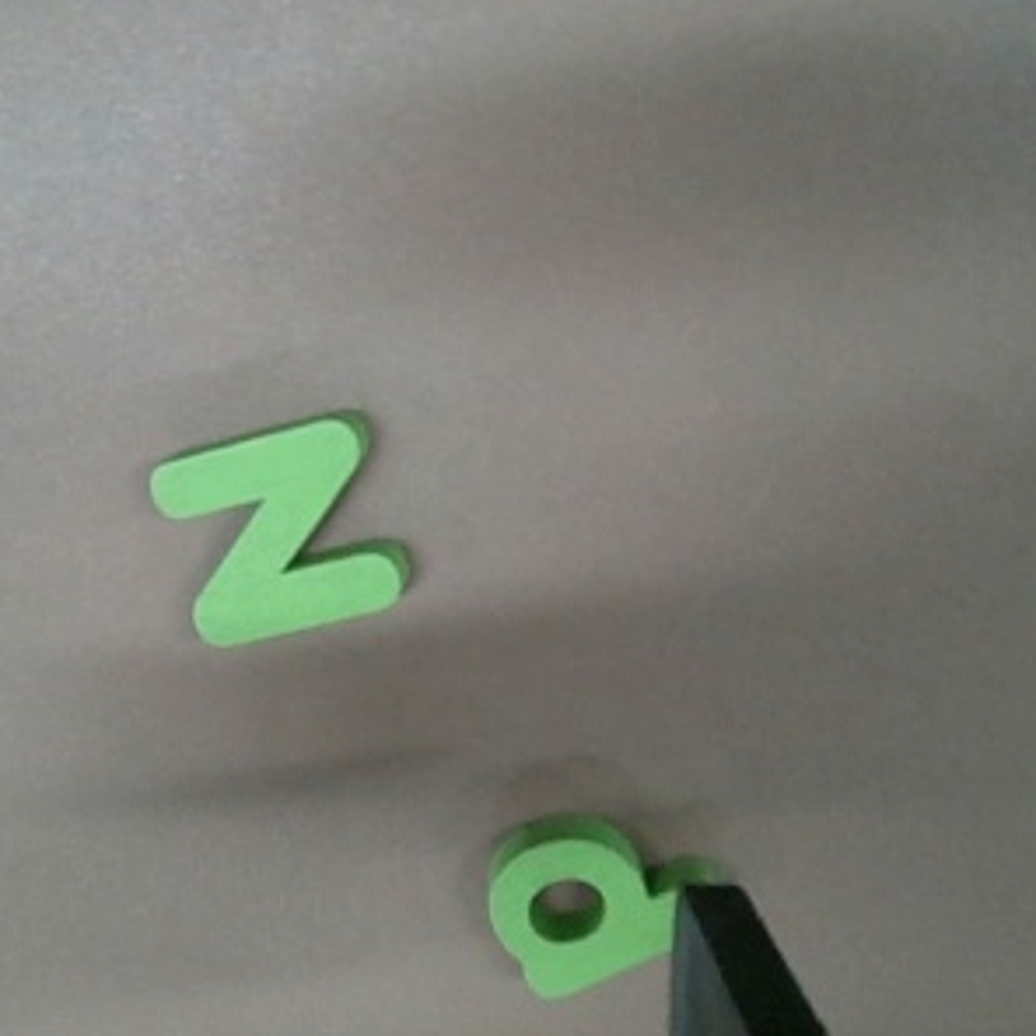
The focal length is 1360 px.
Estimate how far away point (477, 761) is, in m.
0.209
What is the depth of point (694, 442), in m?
0.194
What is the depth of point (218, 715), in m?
0.212
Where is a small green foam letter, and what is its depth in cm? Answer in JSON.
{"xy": [267, 586], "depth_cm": 20.0}
